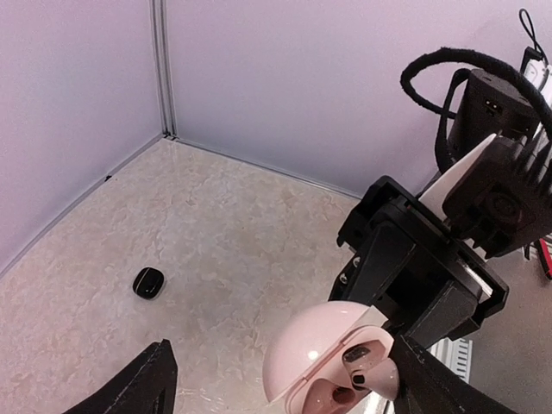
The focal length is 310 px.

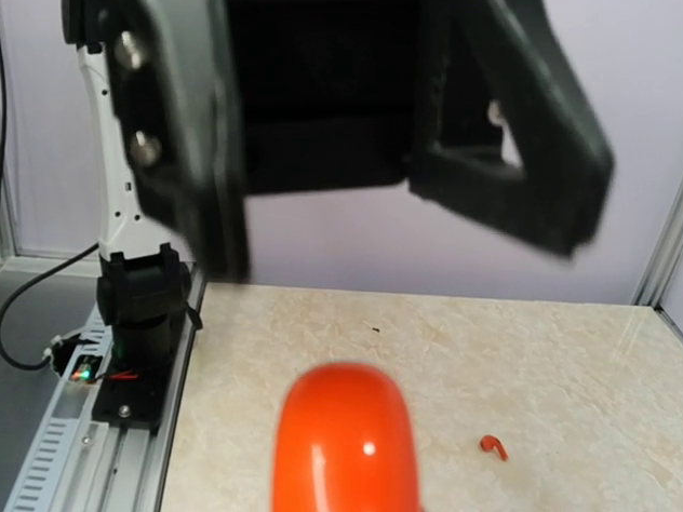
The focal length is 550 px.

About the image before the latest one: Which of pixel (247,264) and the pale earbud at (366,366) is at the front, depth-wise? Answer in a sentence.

In the comparison between pixel (247,264) and the pale earbud at (366,366), the closer to the camera is the pale earbud at (366,366).

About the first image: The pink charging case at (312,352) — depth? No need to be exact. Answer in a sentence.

The estimated depth of the pink charging case at (312,352) from the camera is 3 inches.

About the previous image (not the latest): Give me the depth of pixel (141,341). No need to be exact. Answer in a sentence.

The z-distance from the camera to pixel (141,341) is 16 inches.

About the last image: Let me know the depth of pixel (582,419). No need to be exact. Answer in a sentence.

The camera is separated from pixel (582,419) by 23 inches.

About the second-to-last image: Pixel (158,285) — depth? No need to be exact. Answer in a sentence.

The distance between the lens and pixel (158,285) is 18 inches.

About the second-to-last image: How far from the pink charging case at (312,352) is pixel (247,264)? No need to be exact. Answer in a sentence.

The estimated distance from the pink charging case at (312,352) to pixel (247,264) is 17 inches.

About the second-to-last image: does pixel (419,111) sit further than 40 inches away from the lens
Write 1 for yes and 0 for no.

0

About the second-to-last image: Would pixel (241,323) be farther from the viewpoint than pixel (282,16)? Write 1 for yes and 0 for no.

0

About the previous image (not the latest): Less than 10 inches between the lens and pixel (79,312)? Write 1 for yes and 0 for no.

0

